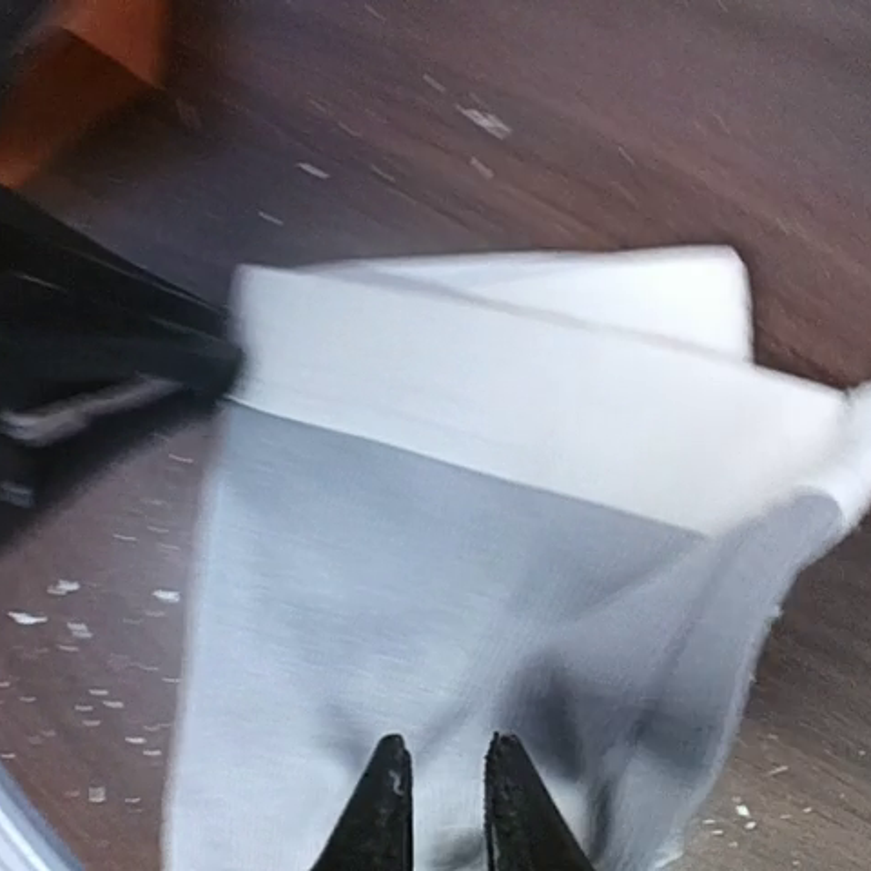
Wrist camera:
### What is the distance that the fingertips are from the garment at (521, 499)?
2.4 inches.

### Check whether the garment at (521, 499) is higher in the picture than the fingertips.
Yes.

